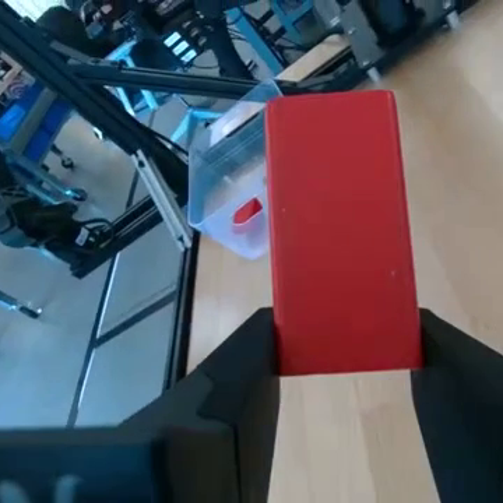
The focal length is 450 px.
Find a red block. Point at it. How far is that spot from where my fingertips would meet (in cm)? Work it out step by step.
Where the fingertips would meet: at (349, 325), depth ≈ 10.9 cm
Red block: at (345, 309), depth ≈ 8.4 cm
Forward = object depth - fingertip depth = 8.4 - 10.9 = -2.5 cm
Right of the fingertips ≈ -0.3 cm
Down from the fingertips ≈ -0.7 cm
Total distance = √(forward² + right² + down²) = √((-2.5)² + (-0.3)² + (-0.7)²) = 2.6 cm
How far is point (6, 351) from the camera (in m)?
3.000
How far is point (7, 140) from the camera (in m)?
3.387
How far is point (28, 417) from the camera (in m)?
2.330
